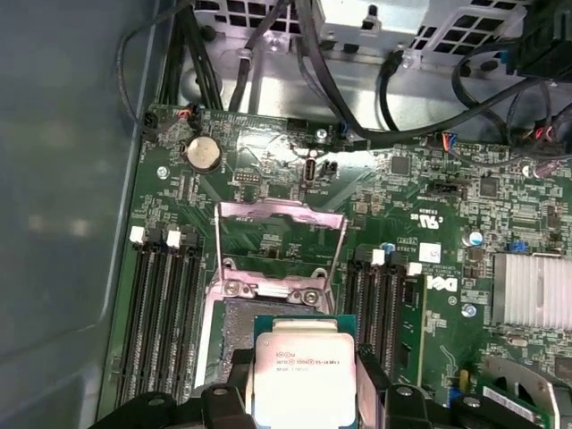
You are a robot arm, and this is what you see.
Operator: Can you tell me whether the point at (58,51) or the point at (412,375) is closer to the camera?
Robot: The point at (58,51).
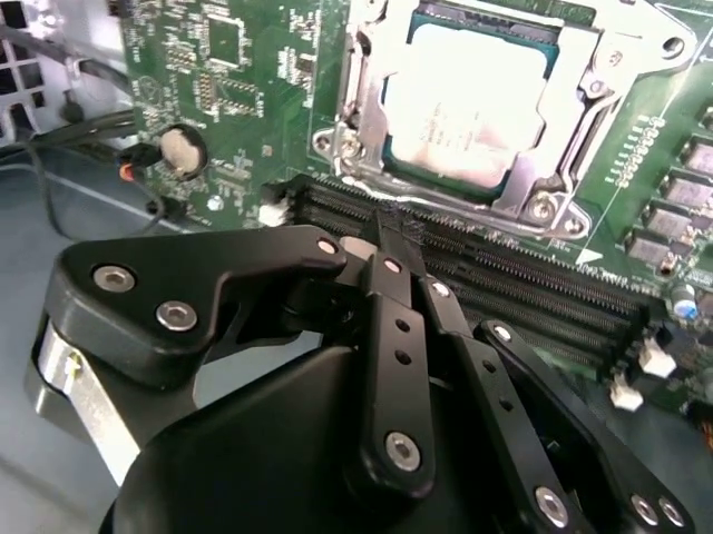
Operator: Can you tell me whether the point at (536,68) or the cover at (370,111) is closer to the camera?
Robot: The point at (536,68).
